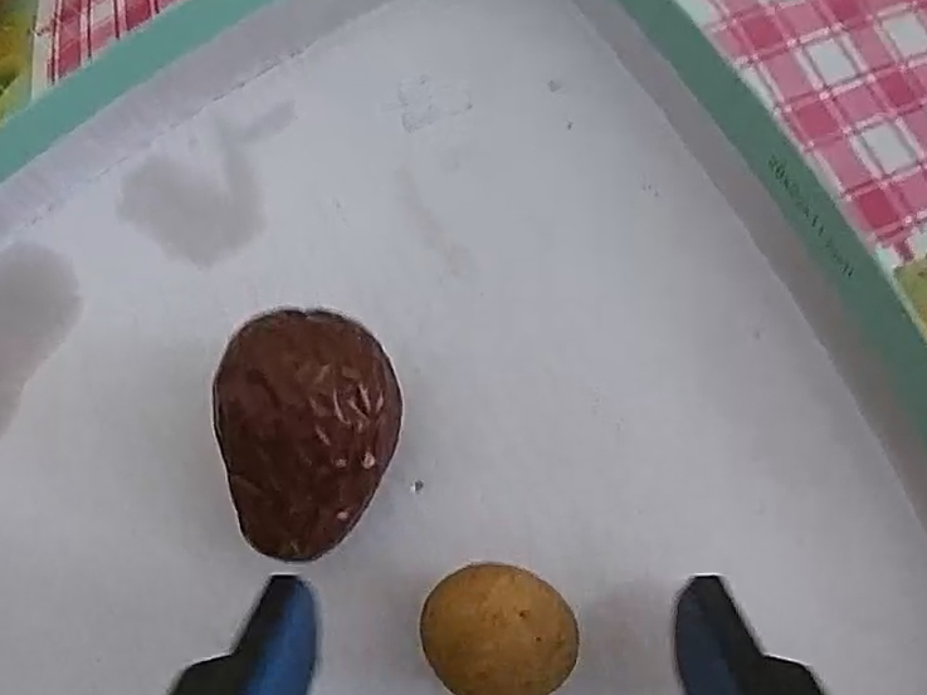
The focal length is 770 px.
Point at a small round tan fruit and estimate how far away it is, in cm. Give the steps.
Pixel: (496, 622)
Opposite edges: (420, 635), (577, 635)
Size in the image = 577 − 420 = 157 px
Actual size ≈ 2.5 cm
Distance from the camera = focal length × actual size / size in the image = 770 × 2.5 / 157 = 12.3 cm
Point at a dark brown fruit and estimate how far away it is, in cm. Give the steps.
Pixel: (307, 396)
Opposite edges: (307, 312), (307, 559)
Size in the image = 559 − 312 = 247 px
Actual size ≈ 4.3 cm
Distance from the camera = focal length × actual size / size in the image = 770 × 4.3 / 247 = 13.4 cm
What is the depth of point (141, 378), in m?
0.16
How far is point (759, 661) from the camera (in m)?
0.09
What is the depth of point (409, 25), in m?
0.17
